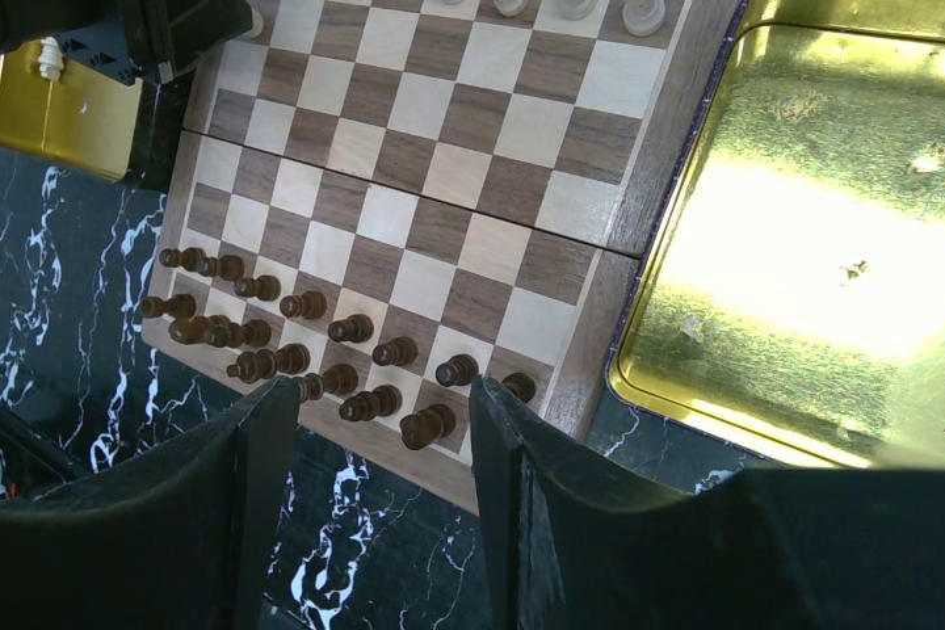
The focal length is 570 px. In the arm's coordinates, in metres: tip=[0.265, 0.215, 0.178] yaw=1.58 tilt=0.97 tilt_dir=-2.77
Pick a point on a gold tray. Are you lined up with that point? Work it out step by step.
Gold tray: at (792, 344)
Going straight down, the gripper lands at: (521, 358)
Gap right in the picture ≈ 0.113 m
Gap up in the picture ≈ 0.007 m
Picture right, in the arm's axes = (cos(yaw), sin(yaw)) = (cos(1.58), sin(1.58)) = (-0.009, 1.000)
Picture up, in the arm's axes = (-sin(yaw), cos(yaw)) = (-1.000, -0.009)
Move = gap right * picture right + gap up * picture up = 0.113 * (-0.009, 1.000) + 0.007 * (-1.000, -0.009) = (-0.008, 0.113) m
Target = tip + move = (0.265, 0.215) + (-0.008, 0.113) = (0.257, 0.328) m
Length of the move = sqrt((-0.008)^2 + 0.113^2) = 0.113 m
Lined up (within 0.02 m)? 0.113 >= 0.02, so no
